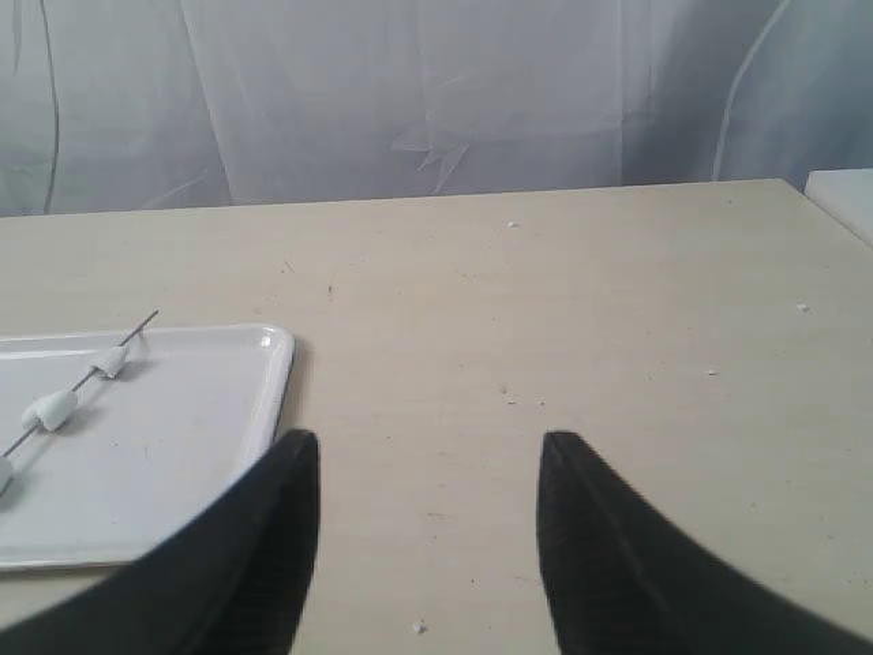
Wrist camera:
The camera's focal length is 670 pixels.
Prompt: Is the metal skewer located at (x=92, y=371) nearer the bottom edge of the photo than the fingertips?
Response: no

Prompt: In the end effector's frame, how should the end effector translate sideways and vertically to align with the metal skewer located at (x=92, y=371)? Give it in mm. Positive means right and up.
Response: [-221, -128]

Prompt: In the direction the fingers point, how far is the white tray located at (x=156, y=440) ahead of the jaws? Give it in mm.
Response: 234

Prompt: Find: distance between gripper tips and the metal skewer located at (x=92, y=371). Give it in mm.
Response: 394

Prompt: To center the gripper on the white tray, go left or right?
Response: left

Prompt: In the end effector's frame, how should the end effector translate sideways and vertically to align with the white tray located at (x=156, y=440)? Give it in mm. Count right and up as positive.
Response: [-155, -138]

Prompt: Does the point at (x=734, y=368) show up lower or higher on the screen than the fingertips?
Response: higher

